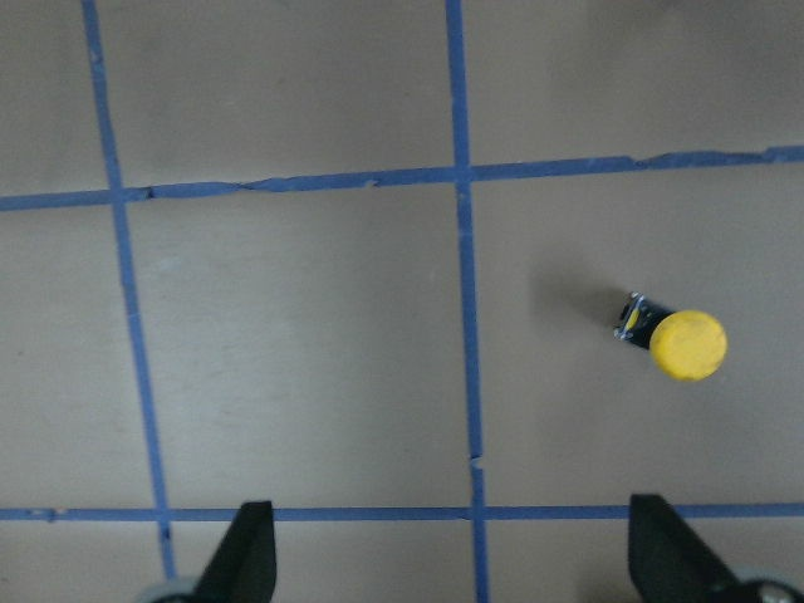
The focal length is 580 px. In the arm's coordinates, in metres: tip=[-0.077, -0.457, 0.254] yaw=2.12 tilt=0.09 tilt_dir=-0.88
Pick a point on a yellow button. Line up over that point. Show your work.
Yellow button: pixel (687, 342)
Spot straight below the gripper: (454, 344)
Offset right in the picture ≈ 0.126 m
Offset up in the picture ≈ 0.014 m
Picture right, in the arm's axes = (cos(yaw), sin(yaw)) = (cos(2.12), sin(2.12)) = (-0.522, 0.853)
Picture up, in the arm's axes = (-sin(yaw), cos(yaw)) = (-0.853, -0.522)
Move = offset right · picture right + offset up · picture up = 0.126 · (-0.522, 0.853) + 0.014 · (-0.853, -0.522) = (-0.078, 0.100) m
Target = tip + move = (-0.077, -0.457) + (-0.078, 0.100) = (-0.155, -0.357) m
Distance to move = √((-0.078)² + 0.100²) = 0.127 m
Lined up before moving (within 0.02 m)? 0.127 ≥ 0.02, so no
